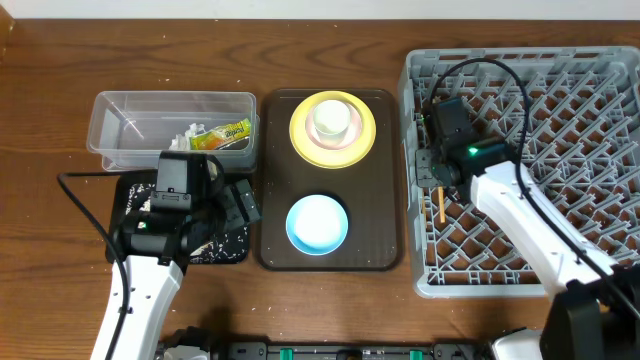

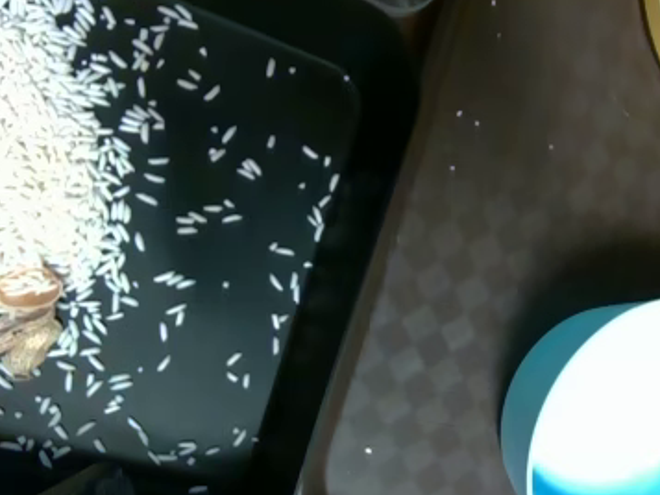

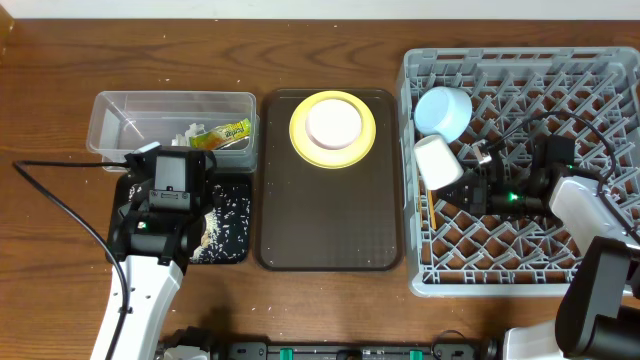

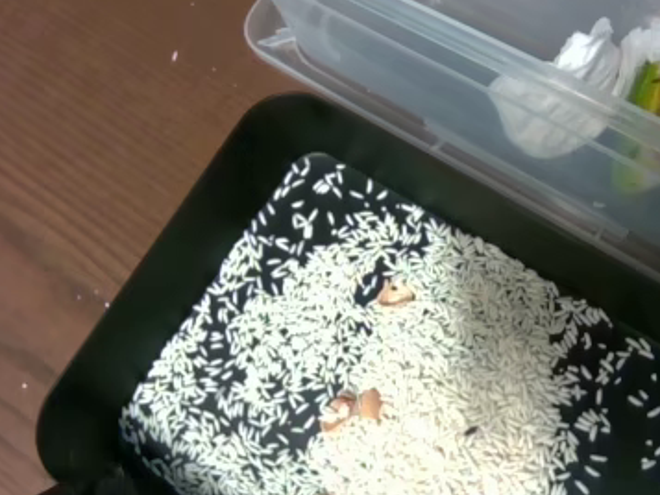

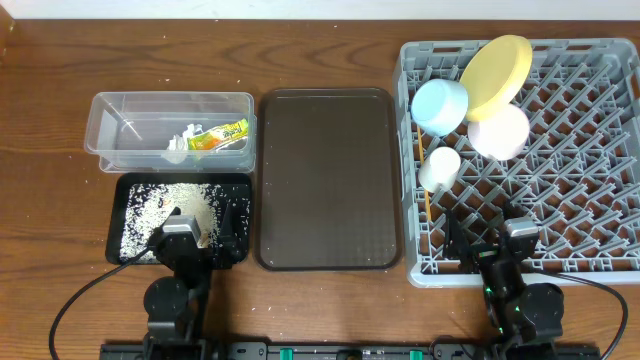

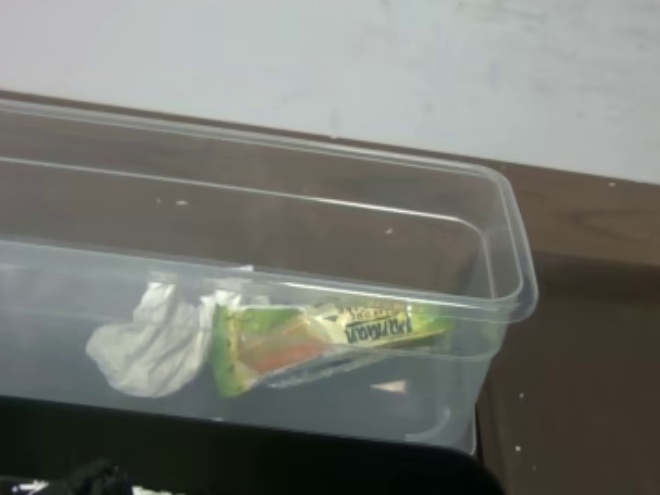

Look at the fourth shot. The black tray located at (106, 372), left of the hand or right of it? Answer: Left.
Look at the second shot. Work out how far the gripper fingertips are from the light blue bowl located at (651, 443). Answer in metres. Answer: 0.220 meters.
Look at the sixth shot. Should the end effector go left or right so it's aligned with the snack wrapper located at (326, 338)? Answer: Left.
